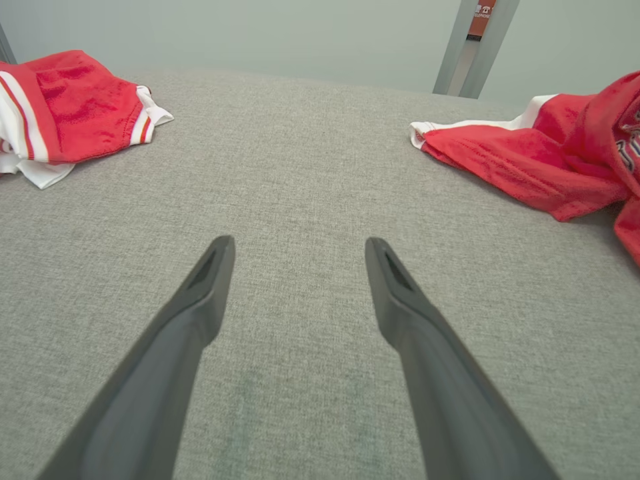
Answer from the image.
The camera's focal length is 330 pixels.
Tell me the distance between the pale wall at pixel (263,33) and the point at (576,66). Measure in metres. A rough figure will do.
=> 0.61 m.
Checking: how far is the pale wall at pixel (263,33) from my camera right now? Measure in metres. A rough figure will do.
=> 0.62 m.
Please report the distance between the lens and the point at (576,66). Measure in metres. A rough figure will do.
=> 0.64 m.
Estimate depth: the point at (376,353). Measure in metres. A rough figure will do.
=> 0.16 m.
